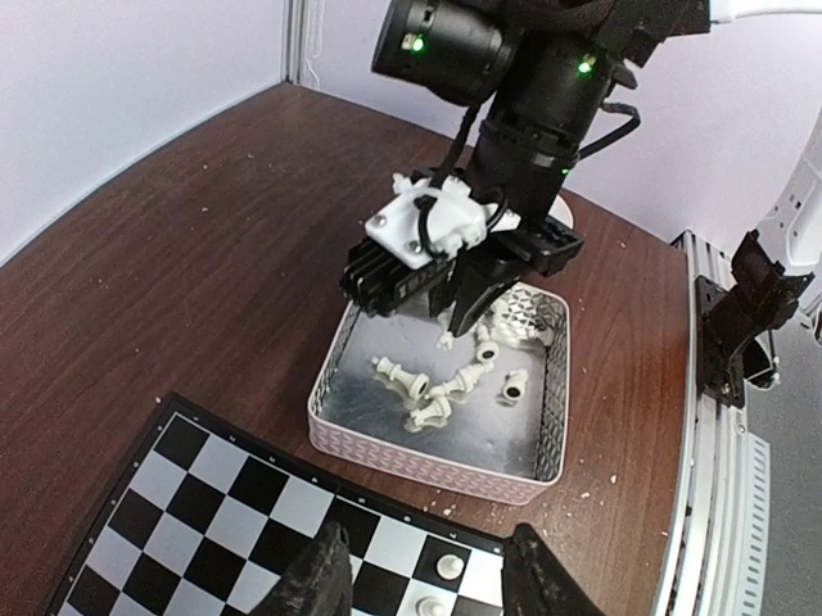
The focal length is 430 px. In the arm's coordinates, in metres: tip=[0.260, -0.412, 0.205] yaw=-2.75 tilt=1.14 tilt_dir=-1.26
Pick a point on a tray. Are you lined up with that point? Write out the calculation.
Tray: pixel (497, 452)
Where the gripper would land if lowered vertically: (377, 594)
Offset right in the image ≈ 0.086 m
Offset up in the image ≈ 0.108 m
Image right, in the arm's axes = (cos(yaw), sin(yaw)) = (cos(-2.75), sin(-2.75)) = (-0.924, -0.382)
Image up, in the arm's axes = (-sin(yaw), cos(yaw)) = (0.382, -0.924)
Move = offset right · image right + offset up · image up = 0.086 · (-0.924, -0.382) + 0.108 · (0.382, -0.924) = (-0.038, -0.133) m
Target = tip + move = (0.260, -0.412) + (-0.038, -0.133) = (0.222, -0.545) m
Length of the move = √((-0.038)² + (-0.133)²) = 0.138 m
Lined up (within 0.02 m)? 0.138 ≥ 0.02, so no
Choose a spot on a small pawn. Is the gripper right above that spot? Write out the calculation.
Small pawn: pixel (415, 384)
Where the gripper would land if lowered vertically: (377, 594)
Offset right in the image ≈ 0.022 m
Offset up in the image ≈ 0.155 m
Image right, in the arm's axes = (cos(yaw), sin(yaw)) = (cos(-2.75), sin(-2.75)) = (-0.924, -0.382)
Image up, in the arm's axes = (-sin(yaw), cos(yaw)) = (0.382, -0.924)
Move = offset right · image right + offset up · image up = 0.022 · (-0.924, -0.382) + 0.155 · (0.382, -0.924) = (0.039, -0.152) m
Target = tip + move = (0.260, -0.412) + (0.039, -0.152) = (0.299, -0.564) m
Length of the move = √(0.039² + (-0.152)²) = 0.157 m
Lined up (within 0.02 m)? 0.157 ≥ 0.02, so no
